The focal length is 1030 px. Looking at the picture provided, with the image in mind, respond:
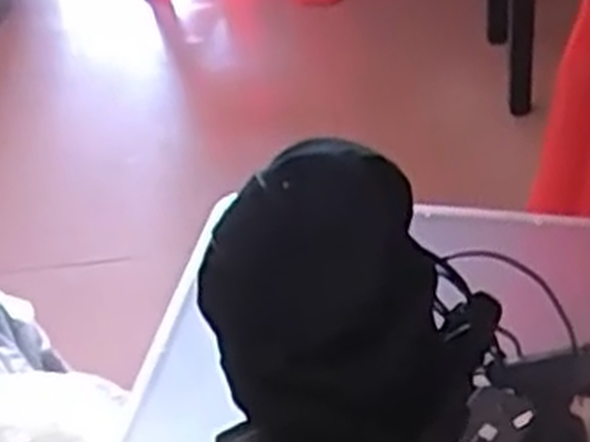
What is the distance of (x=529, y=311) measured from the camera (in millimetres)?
732

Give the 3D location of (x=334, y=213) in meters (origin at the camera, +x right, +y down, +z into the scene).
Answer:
(0.026, -0.005, 0.684)

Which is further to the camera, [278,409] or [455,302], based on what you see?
[455,302]

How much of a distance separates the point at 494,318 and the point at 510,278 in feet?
0.107

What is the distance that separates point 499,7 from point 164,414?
1.092 meters

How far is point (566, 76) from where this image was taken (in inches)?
37.56

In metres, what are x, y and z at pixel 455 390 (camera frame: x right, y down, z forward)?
(0.107, 0.114, 0.684)

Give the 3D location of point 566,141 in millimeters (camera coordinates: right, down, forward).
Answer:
(261, -78, 979)

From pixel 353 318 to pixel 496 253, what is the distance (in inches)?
4.67

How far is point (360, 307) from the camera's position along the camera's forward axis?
0.675 metres

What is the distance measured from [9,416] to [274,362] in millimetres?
219

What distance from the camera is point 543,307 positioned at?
72.9 centimetres

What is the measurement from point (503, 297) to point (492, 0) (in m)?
0.968

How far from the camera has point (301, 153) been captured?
68.2 centimetres

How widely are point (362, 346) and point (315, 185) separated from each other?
110 mm

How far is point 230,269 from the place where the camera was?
26.76 inches

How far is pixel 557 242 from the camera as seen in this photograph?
2.298 ft

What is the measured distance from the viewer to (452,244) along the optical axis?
71.6 centimetres

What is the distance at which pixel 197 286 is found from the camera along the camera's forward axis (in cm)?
67.5
